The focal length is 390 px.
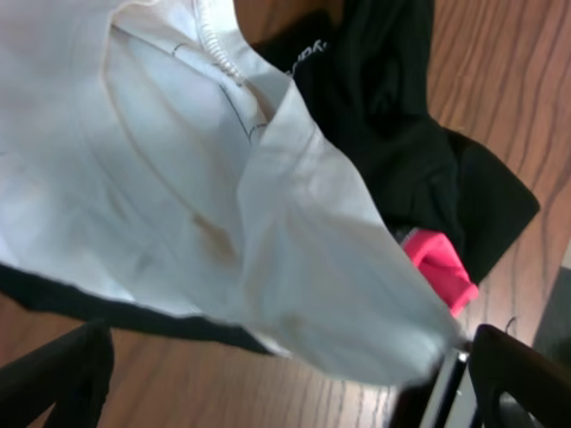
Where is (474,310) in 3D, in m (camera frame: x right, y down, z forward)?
(0.112, 0.057, 0.226)

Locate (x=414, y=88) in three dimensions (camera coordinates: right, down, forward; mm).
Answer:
(56, -54, 165)

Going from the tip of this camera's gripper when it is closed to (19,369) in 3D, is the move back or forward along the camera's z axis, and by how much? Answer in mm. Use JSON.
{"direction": "back", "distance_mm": 26}

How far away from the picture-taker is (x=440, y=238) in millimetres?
158

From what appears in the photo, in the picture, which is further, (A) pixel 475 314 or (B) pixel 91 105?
(A) pixel 475 314

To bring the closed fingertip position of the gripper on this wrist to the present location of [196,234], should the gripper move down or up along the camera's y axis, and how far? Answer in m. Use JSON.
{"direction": "up", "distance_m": 0.025}

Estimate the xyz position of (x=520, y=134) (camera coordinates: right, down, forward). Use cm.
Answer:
(14.2, -4.8, 22.9)

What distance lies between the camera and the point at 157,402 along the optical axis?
22.1 cm

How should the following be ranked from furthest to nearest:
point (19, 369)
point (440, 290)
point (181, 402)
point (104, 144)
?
point (181, 402)
point (104, 144)
point (440, 290)
point (19, 369)

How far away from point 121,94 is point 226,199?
76mm

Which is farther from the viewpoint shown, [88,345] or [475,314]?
[475,314]

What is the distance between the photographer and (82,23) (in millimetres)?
195

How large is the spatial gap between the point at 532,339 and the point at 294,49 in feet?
0.72

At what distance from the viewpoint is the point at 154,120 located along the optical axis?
0.19 meters

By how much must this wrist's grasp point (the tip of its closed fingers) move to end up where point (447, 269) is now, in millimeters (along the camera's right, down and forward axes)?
(68, -11, 67)

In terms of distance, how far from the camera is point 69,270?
0.19 m

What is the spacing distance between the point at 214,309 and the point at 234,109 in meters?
0.10

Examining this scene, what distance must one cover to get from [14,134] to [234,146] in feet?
0.36

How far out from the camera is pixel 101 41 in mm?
192

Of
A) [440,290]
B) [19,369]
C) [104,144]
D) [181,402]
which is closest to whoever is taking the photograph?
[19,369]

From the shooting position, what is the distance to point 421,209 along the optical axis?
0.18m

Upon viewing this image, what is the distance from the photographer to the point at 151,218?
0.610ft

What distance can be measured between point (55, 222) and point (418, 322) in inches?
6.89

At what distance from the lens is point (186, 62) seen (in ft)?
0.64

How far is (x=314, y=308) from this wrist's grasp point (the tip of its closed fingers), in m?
0.03

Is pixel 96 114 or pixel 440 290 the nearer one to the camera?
pixel 440 290

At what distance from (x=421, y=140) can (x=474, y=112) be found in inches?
3.26
